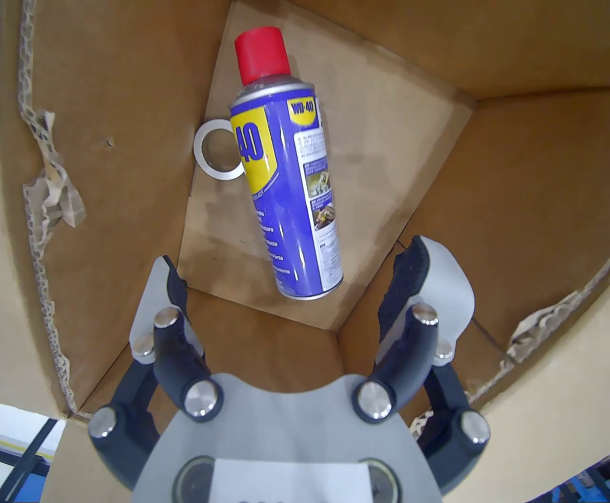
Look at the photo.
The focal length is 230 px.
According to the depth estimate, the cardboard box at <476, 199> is 6.3 inches from the camera.
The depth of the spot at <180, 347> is 2.9 inches.
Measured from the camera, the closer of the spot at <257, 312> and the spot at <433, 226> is the spot at <433, 226>.
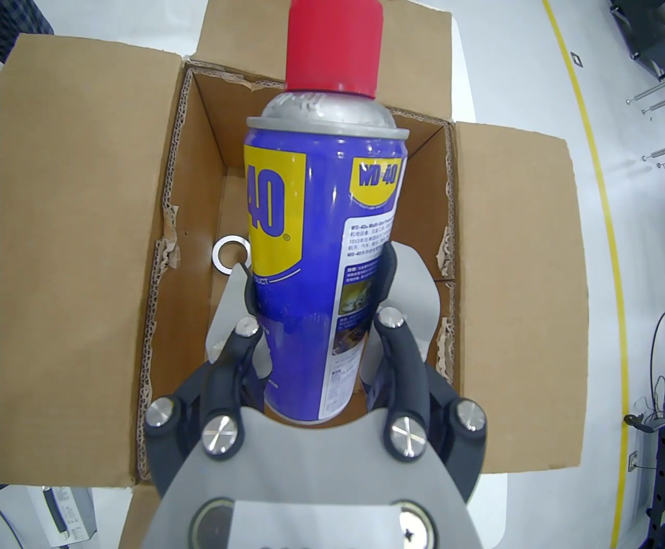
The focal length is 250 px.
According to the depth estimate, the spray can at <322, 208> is 3.3 inches from the camera.
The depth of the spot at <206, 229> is 10.7 inches.
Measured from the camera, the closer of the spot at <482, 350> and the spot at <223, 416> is the spot at <223, 416>.
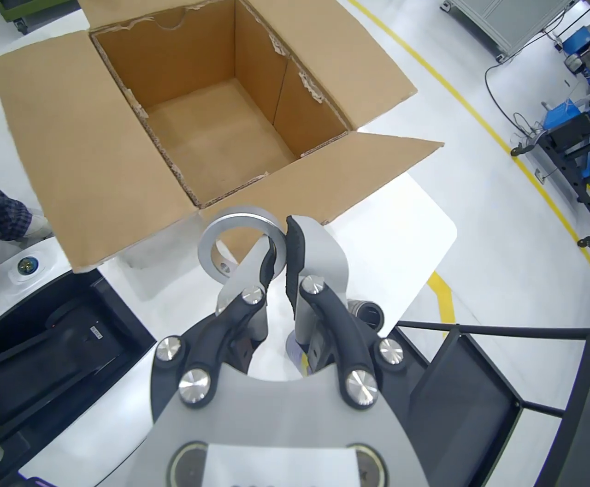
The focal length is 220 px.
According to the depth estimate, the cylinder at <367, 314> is 13.5 inches from the camera.
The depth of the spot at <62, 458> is 16.7 inches.
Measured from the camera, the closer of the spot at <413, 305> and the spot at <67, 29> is the spot at <67, 29>.
